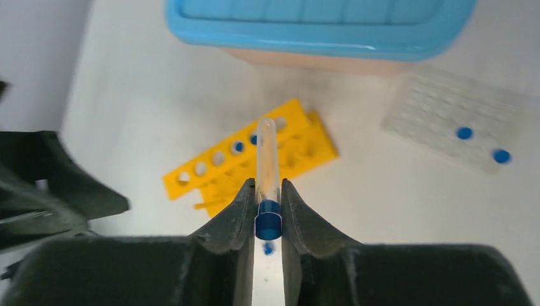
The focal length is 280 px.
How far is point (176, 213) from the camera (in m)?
0.50
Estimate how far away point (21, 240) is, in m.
0.21
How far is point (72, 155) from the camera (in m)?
0.62
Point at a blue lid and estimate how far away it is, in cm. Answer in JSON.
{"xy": [396, 30], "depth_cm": 23.3}
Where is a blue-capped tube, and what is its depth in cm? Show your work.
Location: (267, 181)
Edge pixels: (256, 179), (279, 179)
Span in pixels = 279 - 256 = 23 px
Physical span ~ 1.2 cm
Depth = focal length * physical span / span in pixels = 280 * 1.2 / 23 = 14.6 cm
